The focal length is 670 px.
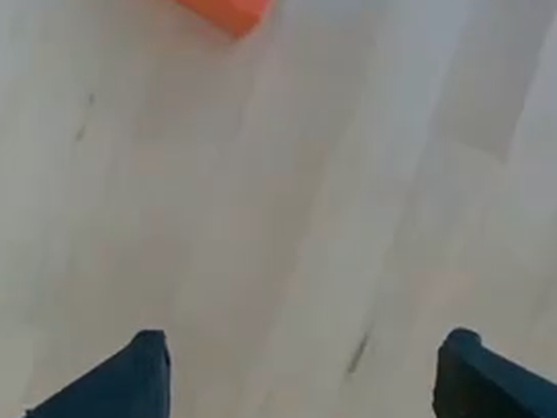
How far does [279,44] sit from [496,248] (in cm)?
15.8

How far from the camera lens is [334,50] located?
1.123 feet

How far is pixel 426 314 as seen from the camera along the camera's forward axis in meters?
0.34

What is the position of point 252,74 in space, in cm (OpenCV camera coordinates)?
(-1.3, -6.4, 32.6)

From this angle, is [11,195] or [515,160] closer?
[11,195]

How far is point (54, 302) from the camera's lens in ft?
0.93

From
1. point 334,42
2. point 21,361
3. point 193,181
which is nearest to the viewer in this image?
point 21,361

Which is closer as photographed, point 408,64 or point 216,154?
point 216,154

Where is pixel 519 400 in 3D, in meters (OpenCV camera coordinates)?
(0.029, 0.023, 0.080)

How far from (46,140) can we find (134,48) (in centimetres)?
5.9

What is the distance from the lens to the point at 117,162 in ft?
0.98

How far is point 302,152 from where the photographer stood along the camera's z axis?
1.084 feet

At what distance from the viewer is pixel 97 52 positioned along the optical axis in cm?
30.2

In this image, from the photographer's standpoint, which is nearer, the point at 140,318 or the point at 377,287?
the point at 140,318

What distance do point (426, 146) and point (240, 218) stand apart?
0.11 meters

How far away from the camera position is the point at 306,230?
32.7 cm

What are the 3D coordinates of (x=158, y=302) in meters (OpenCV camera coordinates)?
(-0.055, 0.043, 0.299)

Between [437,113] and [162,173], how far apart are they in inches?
5.90

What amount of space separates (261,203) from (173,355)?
8.3cm

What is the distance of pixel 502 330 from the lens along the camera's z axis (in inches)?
14.11

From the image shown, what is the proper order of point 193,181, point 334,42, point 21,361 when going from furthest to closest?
1. point 334,42
2. point 193,181
3. point 21,361

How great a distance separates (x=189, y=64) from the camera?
316 millimetres

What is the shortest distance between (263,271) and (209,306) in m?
0.03
